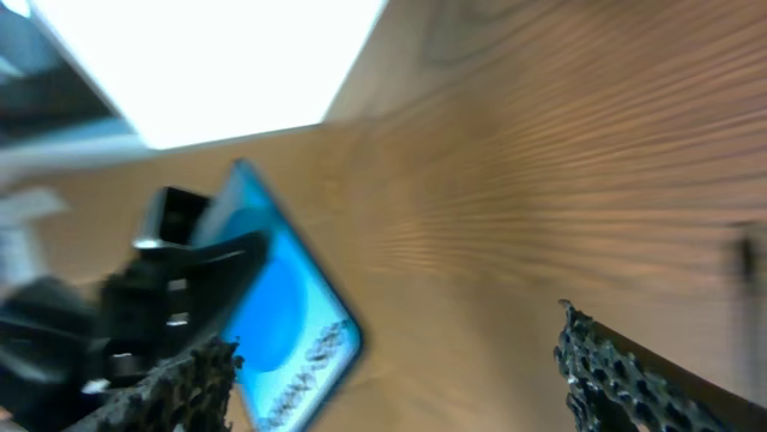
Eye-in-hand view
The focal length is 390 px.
(1) Q: lateral offset of the phone from the end effector's fingertips.
Solution: Should be 4 cm to the left.
(2) find the forward offset of the phone from the fingertips along the gripper's axis
Solution: 7 cm in the pointing direction.
